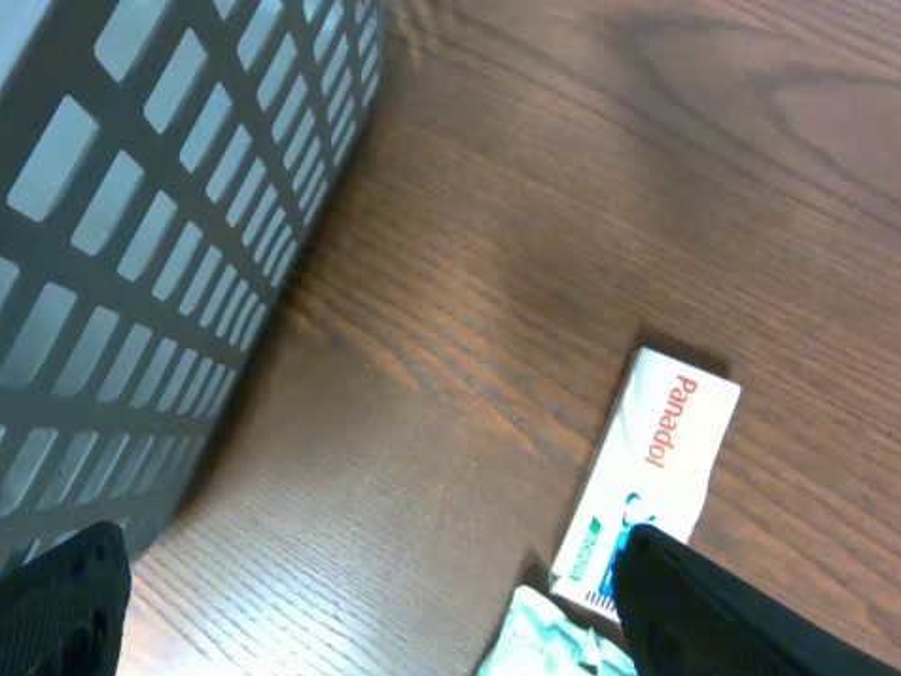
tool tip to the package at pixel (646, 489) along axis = 163 mm
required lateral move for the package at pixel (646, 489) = right
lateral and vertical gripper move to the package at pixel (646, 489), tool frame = right 135 mm / down 121 mm
